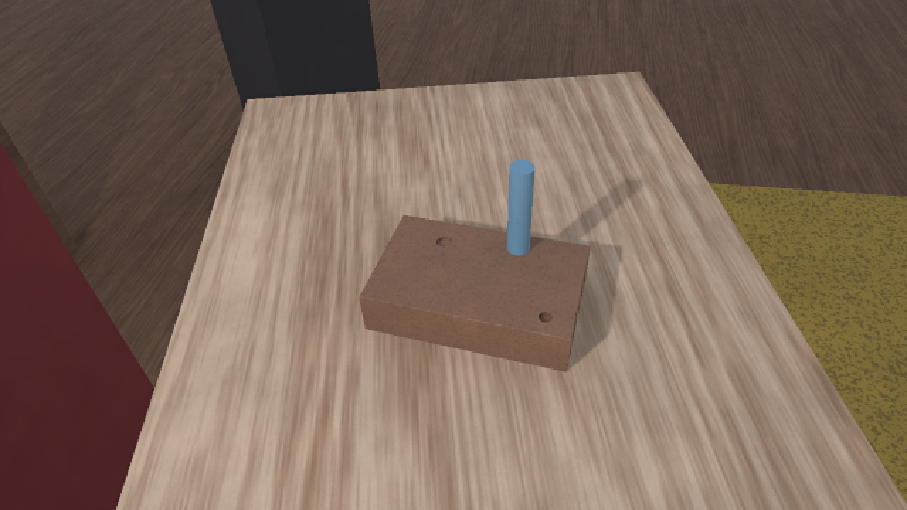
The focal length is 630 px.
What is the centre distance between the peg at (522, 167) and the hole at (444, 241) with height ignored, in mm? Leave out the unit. 50
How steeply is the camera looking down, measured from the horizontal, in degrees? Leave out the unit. 43
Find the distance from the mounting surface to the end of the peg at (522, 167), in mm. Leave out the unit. 66
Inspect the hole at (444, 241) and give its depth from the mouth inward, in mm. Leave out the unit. 3
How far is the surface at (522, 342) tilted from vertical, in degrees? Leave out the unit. 0
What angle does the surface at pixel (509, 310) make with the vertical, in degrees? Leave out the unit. 90
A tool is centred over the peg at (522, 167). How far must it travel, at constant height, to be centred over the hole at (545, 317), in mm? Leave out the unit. 63
